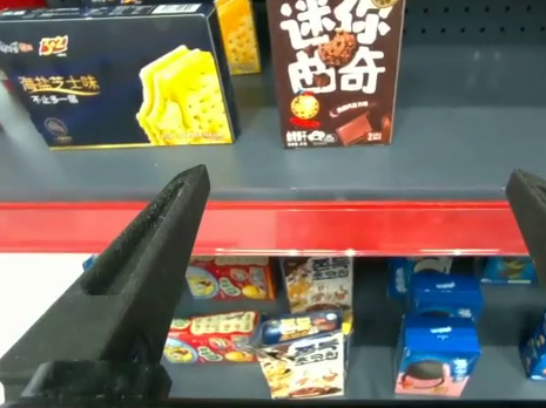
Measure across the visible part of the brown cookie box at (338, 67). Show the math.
Real size ≈ 8.8 cm
Endpoints: (273, 67), (397, 67)
Apparent size = 397 − 273 = 124 px
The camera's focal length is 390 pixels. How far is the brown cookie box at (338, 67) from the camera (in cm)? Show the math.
Depth = focal length × real size ÷ apparent size = 390 × 8.8 ÷ 124 = 27.7 cm
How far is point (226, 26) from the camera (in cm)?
39.2
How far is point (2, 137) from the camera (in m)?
0.339
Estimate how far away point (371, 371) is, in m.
0.586
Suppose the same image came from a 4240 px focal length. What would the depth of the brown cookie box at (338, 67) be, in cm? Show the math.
Depth = focal length × real size ÷ apparent size = 4240 × 8.8 ÷ 124 = 300.9 cm
